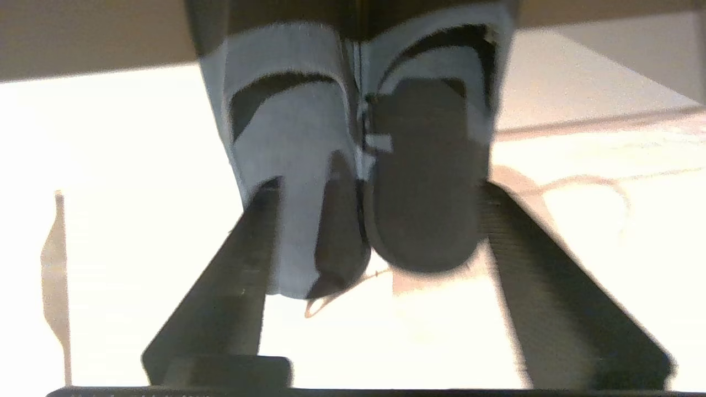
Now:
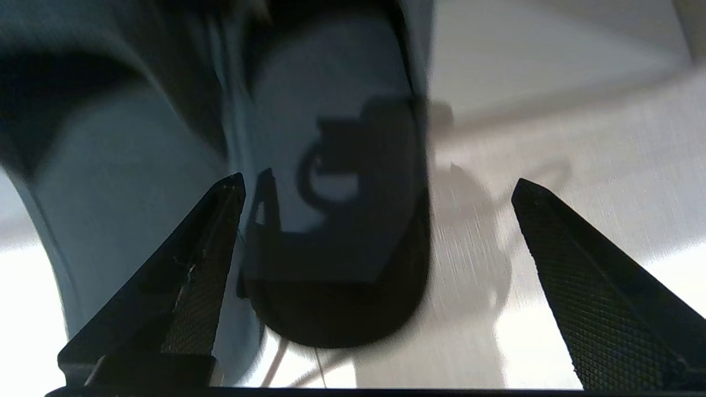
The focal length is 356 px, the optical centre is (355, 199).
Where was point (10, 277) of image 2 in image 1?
[184, 197]
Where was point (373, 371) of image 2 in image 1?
[423, 297]
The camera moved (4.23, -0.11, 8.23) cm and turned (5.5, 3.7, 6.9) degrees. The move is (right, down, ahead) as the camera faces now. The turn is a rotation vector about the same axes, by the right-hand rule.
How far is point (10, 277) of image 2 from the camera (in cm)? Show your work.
Same point in image 1: (184, 197)
Lens distortion: small
With the camera's turn undone = (184, 197) rotated by (-5.5, -3.7, -6.9) degrees = (157, 255)
Disparity in x = 157 - 10 = 147 px
Pixels from centre = 157 - 355 = -198 px
Depth = (focal length * move right - pixels from centre * move ahead) / disparity = (356 * 4.23 - (-198) * 8.23) / 147 = (1505.88 - (-1629.54)) / 147 = 3135.42 / 147 = 21.3 cm
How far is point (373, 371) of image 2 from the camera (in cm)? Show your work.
Same point in image 1: (423, 297)
Lens distortion: small
With the camera's turn undone = (423, 297) rotated by (-5.5, -3.7, -6.9) degrees = (415, 326)
Disparity in y = 326 - 371 = -45 px
Pixels from centre = 326 - 199 = 127 px
Depth = (focal length * move down - pixels from centre * move ahead) / disparity = (356 * (-0.11) - 127 * 8.23) / (-45) = (-39.16 - 1045.21) / (-45) = -1084.37 / (-45) = 24.1 cm
